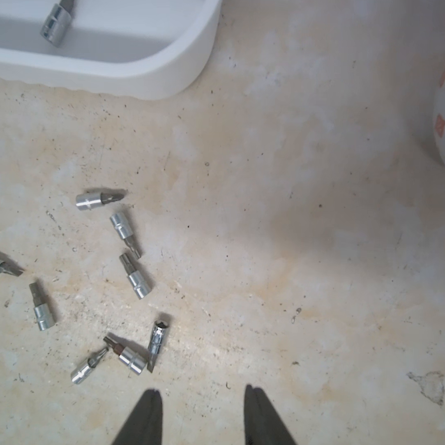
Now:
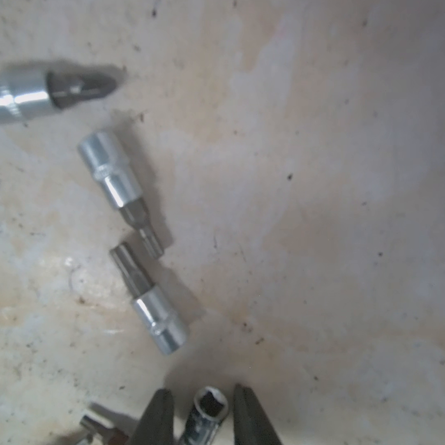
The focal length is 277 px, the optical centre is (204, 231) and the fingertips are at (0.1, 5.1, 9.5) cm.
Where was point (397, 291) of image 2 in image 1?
[237, 272]
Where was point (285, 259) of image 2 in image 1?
[190, 259]
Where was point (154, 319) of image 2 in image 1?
[136, 283]
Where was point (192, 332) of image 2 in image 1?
[153, 292]
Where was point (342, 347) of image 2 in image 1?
[218, 298]
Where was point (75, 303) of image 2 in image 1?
[104, 281]
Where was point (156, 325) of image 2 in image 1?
[136, 285]
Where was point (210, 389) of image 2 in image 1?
[162, 321]
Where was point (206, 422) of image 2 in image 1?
[159, 334]
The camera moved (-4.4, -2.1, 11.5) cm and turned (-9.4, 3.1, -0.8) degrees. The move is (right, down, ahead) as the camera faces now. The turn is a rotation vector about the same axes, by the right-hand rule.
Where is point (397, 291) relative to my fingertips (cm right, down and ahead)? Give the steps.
Same point in image 1: (237, 272)
Lens distortion: small
Corrected for the turn = (237, 272) rotated by (9.4, -3.1, 0.8) degrees = (221, 227)
Parallax in x = 221 − 397 = -176 px
Pixels from centre = 221 − 204 = 17 px
Depth = (focal length × move right − pixels from centre × move ahead) / parallax = (277 × (-4.4) − 17 × 11.5) / (-176) = (-1218.8 − 195.5) / (-176) = -1414.3 / (-176) = 8.0 cm
Right of the camera ≈ 5.7 cm
Down from the camera ≈ 1.6 cm
From the fingertips = (right, down, depth) − fingertips = (5.7, 1.6, 8.0) − (0.1, 5.1, 9.5) = (5.6, -3.5, -1.5) cm
Would closing now pinch that exact spot? no
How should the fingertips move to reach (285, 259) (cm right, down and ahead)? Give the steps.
Same point in image 1: (190, 259)
Lens distortion: small
Corrected for the turn = (190, 259) rotated by (9.4, -3.1, 0.8) degrees = (175, 213)
Parallax in x = 175 − 285 = -110 px
Pixels from centre = 175 − 204 = -29 px
Depth = (focal length × move right − pixels from centre × move ahead) / parallax = (277 × (-4.4) − (-29) × 11.5) / (-110) = (-1218.8 − (-333.5)) / (-110) = -885.3 / (-110) = 8.0 cm
Right of the camera = (x − centre x) × depth / focal length = (285 − 204) × 8.0 / 277 = 2.3 cm
Down from the camera = (y − centre y) × depth / focal length = (259 − 231) × 8.0 / 277 = 0.8 cm
From the fingertips = (right, down, depth) − fingertips = (2.3, 0.8, 8.0) − (0.1, 5.1, 9.5) = (2.2, -4.3, -1.5) cm
Would closing now pinch that exact spot? no
